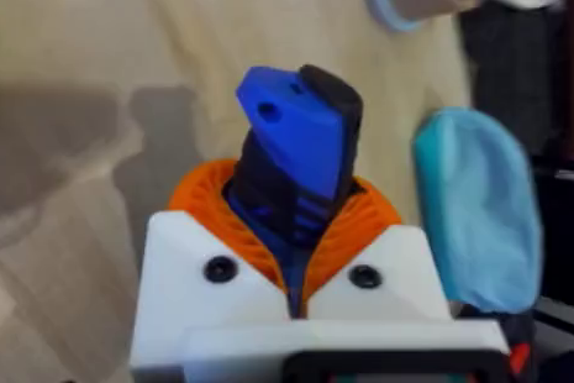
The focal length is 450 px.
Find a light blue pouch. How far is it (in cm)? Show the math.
Pixel: (478, 204)
Edges: (425, 221), (535, 199)
Span in the image = √((535 - 425)² + (221 - 199)²) = 112 px
Real span ≈ 10.1 cm
Depth = focal length · real span / span in the image = 450 · 10.1 / 112 = 40.6 cm
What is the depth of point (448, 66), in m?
0.468
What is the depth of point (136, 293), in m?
0.260
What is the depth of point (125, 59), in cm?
24.0
